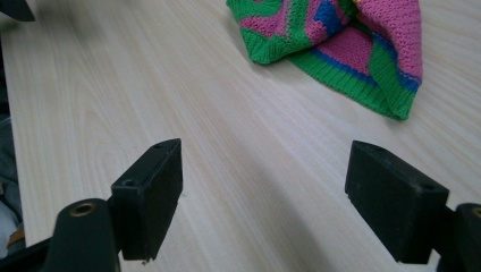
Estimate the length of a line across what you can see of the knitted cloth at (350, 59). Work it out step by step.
Physical size ≈ 11.4 cm
Endpoints: (252, 59), (421, 59)
Apparent size = 421 - 252 = 169 px
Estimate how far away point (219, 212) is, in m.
0.157
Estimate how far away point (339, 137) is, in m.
0.165
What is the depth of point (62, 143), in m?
0.208
